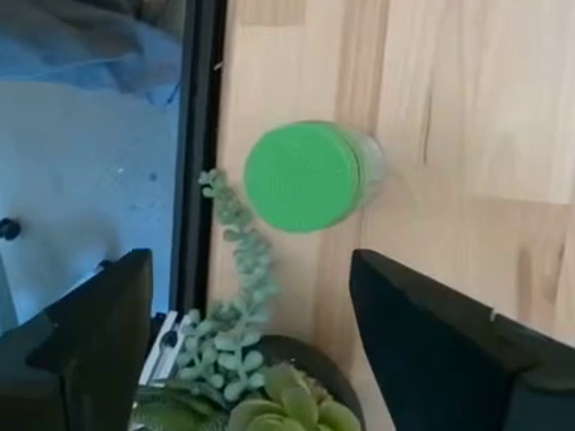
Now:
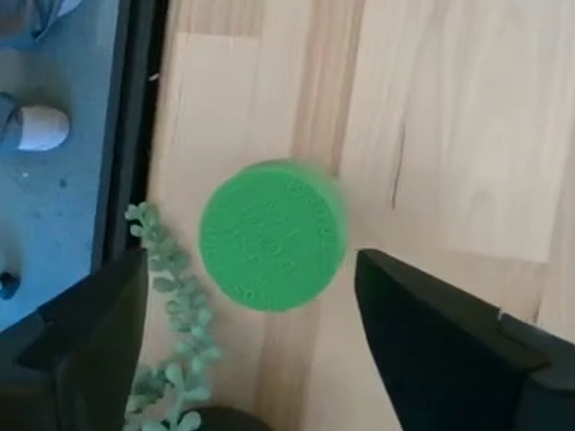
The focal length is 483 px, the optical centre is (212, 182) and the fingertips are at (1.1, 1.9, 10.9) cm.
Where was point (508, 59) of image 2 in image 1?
[523, 22]
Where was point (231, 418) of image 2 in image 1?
[290, 344]
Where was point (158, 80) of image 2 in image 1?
[221, 68]
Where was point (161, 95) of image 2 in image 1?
[223, 81]
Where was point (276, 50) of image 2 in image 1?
[317, 32]
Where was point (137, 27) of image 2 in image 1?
[201, 25]
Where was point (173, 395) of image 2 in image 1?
[239, 320]
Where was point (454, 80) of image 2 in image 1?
[474, 45]
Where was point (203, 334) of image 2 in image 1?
[263, 274]
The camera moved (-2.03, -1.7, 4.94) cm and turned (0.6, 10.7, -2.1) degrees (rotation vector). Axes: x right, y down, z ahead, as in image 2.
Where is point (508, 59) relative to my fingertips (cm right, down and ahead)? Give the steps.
Match in image 1: (523, 22)
Lens distortion: small
Without the rotation = (523, 22) rotated by (-0.6, -10.7, 2.1) degrees = (412, 51)
Disparity in x = 412 − 508 = -96 px
Pixels from centre = 412 − 212 = 200 px
Depth = (focal length × move right − pixels from centre × move ahead) ÷ disparity = (483 × (-2.03) − 200 × 4.94) ÷ (-96) = (-980.49 − 988) ÷ (-96) = -1968.49 ÷ (-96) = 20.5 cm
Right of the camera ≈ 12.7 cm
Down from the camera ≈ -5.3 cm
Offset = (right, down, depth) − fingertips = (12.7, -5.3, 20.5) − (1.1, 1.9, 10.9) = (11.6, -7.2, 9.6) cm
Is that point where the fingertips would close? no
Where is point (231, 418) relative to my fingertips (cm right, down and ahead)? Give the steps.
Match in image 1: (290, 344)
Lens distortion: small
Without the rotation = (290, 344) rotated by (-0.6, -10.7, 2.1) degrees = (193, 349)
Disparity in y = 349 − 418 = -69 px
Pixels from centre = 349 − 182 = 167 px
Depth = (focal length × move down − pixels from centre × move ahead) ÷ disparity = (483 × (-1.7) − 167 × 4.94) ÷ (-69) = (-821.1 − 824.98) ÷ (-69) = -1646.08 ÷ (-69) = 23.9 cm
Right of the camera = (x − centre x) × depth ÷ focal length = (231 − 212) × 23.9 ÷ 483 = 0.9 cm
Down from the camera = (y − centre y) × depth ÷ focal length = (418 − 182) × 23.9 ÷ 483 = 11.7 cm
Offset = (right, down, depth) − fingertips = (0.9, 11.7, 23.9) − (1.1, 1.9, 10.9) = (-0.2, 9.8, 13.0) cm
Is that point where the fingertips would close? no
